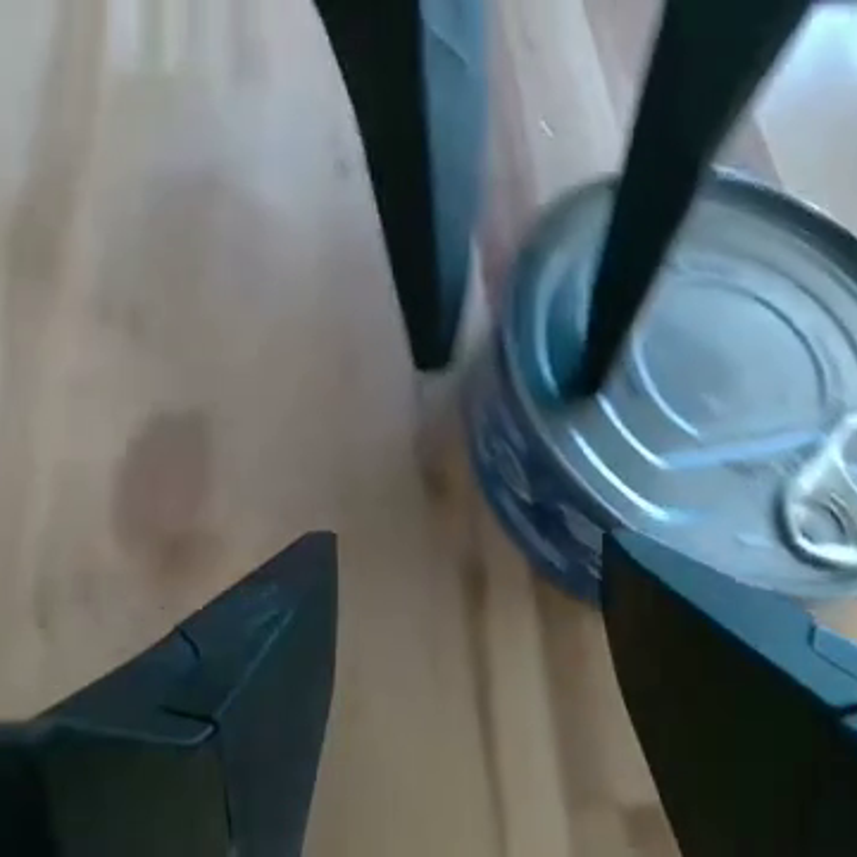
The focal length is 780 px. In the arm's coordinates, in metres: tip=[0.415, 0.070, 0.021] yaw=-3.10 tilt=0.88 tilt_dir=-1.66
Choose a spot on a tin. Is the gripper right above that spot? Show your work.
Tin: pixel (765, 443)
Spot straight below the gripper: (441, 620)
Offset right in the picture ≈ 0.048 m
Offset up in the picture ≈ 0.022 m
Picture right, in the arm's axes = (cos(yaw), sin(yaw)) = (cos(-3.10), sin(-3.10)) = (-0.999, -0.042)
Picture up, in the arm's axes = (-sin(yaw), cos(yaw)) = (0.042, -0.999)
Move = offset right · picture right + offset up · picture up = 0.048 · (-0.999, -0.042) + 0.022 · (0.042, -0.999) = (-0.047, -0.024) m
Goal = tip + move = (0.415, 0.070) + (-0.047, -0.024) = (0.368, 0.046) m
Distance to move = √((-0.047)² + (-0.024)²) = 0.053 m
Lined up (within 0.02 m)? 0.053 ≥ 0.02, so no
